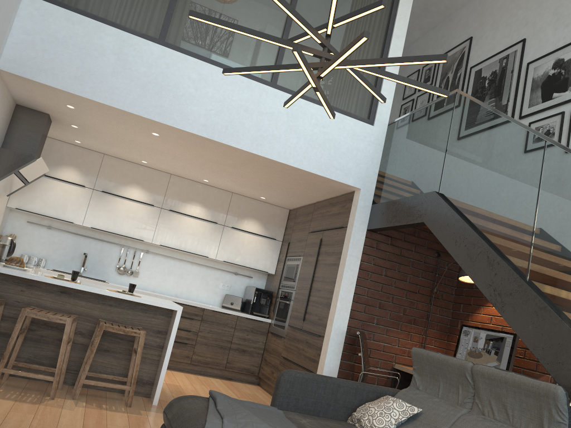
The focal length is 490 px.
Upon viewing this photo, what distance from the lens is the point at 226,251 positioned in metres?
6.68

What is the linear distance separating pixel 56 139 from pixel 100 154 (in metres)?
0.53

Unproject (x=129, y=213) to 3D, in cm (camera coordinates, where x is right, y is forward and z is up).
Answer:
(-199, 630, 1)

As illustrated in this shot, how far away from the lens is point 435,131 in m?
4.49

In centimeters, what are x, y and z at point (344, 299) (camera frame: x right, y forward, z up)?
(59, 493, -85)

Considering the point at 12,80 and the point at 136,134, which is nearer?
the point at 12,80

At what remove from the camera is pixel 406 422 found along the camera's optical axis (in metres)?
3.18

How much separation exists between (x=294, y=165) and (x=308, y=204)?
1602 mm

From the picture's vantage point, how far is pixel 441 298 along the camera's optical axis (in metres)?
5.33

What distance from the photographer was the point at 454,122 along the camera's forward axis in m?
4.25

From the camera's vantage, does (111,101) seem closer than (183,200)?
Yes

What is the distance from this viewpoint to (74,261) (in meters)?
6.32

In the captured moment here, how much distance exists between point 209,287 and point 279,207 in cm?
148

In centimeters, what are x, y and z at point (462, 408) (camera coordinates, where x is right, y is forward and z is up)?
(108, 302, -119)

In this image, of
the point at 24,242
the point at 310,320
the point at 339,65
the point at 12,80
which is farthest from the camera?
the point at 24,242

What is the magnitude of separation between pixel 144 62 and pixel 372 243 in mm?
2817

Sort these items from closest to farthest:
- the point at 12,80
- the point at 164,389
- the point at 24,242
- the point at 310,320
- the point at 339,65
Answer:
1. the point at 339,65
2. the point at 12,80
3. the point at 164,389
4. the point at 310,320
5. the point at 24,242

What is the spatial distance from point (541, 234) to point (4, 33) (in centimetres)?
343

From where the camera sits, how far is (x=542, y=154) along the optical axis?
322cm

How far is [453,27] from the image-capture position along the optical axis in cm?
694

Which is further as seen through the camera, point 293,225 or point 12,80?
point 293,225

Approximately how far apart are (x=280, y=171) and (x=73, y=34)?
2.28 m

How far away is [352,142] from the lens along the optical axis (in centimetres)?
513
